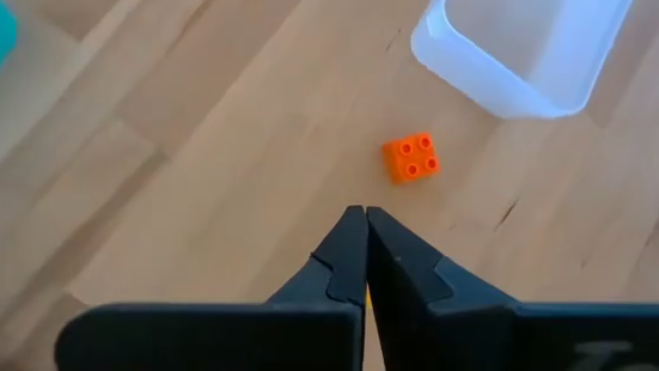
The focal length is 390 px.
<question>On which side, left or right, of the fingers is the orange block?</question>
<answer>Looks like right.</answer>
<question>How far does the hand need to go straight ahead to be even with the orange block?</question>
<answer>Approx. 17.4cm.</answer>
